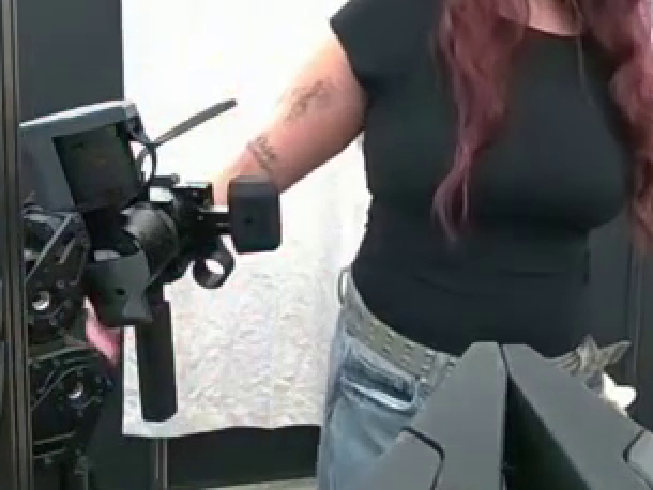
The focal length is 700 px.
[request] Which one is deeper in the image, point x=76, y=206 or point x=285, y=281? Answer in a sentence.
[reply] As for point x=285, y=281 and point x=76, y=206, the farther away is point x=285, y=281.
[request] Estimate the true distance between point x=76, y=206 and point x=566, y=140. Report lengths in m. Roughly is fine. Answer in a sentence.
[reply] Point x=566, y=140 lies at a distance from point x=76, y=206 of about 0.44 m.
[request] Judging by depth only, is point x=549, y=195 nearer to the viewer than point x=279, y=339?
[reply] Yes
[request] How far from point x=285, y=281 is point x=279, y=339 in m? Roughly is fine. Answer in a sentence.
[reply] Point x=279, y=339 and point x=285, y=281 sit about 0.17 m from each other.
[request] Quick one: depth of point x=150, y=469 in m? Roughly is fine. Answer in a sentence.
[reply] Point x=150, y=469 sits 2.14 m from the camera.
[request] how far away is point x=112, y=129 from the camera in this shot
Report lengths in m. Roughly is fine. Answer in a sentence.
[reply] The depth at point x=112, y=129 is 0.51 m.
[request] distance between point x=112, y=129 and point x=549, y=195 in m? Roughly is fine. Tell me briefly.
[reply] Straight-line distance, point x=112, y=129 to point x=549, y=195: 0.40 m.
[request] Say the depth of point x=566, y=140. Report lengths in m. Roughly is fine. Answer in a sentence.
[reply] Judging by eye, point x=566, y=140 is 0.66 m from the camera.
